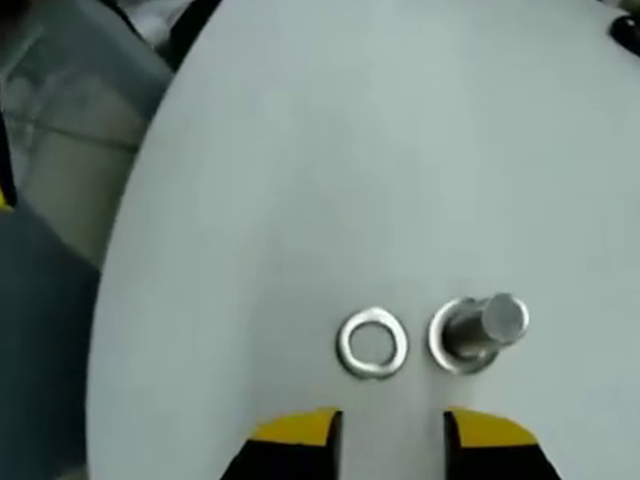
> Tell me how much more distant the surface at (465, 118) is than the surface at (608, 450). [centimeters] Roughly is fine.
9cm
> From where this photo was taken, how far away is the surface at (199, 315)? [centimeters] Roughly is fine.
18cm
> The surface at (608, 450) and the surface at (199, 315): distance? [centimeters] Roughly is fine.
24cm
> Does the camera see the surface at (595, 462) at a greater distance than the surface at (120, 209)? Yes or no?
no
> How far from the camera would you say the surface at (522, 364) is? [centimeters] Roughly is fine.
15cm
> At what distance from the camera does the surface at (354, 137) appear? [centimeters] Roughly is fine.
21cm
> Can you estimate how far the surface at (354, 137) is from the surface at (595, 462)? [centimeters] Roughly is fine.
24cm
